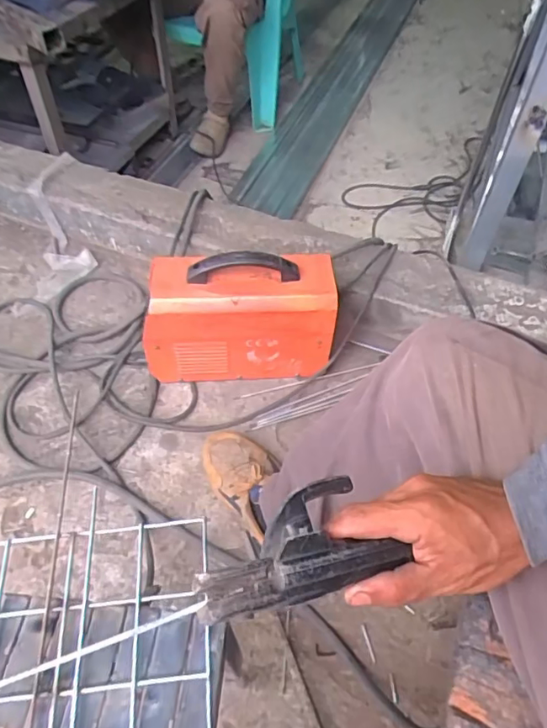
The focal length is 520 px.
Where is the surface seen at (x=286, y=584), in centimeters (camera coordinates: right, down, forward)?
(0.7, 12.5, 29.6)

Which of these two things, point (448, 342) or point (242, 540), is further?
point (242, 540)

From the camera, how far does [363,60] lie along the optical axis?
236.8 cm

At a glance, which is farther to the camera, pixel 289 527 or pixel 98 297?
pixel 98 297

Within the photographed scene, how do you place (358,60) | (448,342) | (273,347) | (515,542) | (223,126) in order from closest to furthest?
(515,542) → (448,342) → (273,347) → (223,126) → (358,60)

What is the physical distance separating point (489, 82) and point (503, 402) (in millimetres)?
2488

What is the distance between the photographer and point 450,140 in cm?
207.1

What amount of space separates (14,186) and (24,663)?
1.074 m

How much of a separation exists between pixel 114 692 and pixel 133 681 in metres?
0.014

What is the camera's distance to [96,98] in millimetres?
1761

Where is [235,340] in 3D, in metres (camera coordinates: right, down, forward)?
(-0.067, -0.040, 0.911)

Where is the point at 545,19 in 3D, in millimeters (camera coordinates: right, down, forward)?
(606, -767, 1166)

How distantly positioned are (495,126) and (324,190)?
0.583m

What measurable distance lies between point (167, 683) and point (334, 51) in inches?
106.52

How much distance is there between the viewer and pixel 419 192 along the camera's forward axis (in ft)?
6.039

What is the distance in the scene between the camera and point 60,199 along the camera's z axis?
1.130 m

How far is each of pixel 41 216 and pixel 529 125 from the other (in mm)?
1054

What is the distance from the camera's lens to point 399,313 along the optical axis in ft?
3.308

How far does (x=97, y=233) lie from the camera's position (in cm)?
117.4

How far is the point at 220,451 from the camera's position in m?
0.856

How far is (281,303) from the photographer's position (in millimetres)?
860

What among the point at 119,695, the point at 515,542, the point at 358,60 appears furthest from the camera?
the point at 358,60

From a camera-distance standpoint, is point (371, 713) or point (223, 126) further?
point (223, 126)
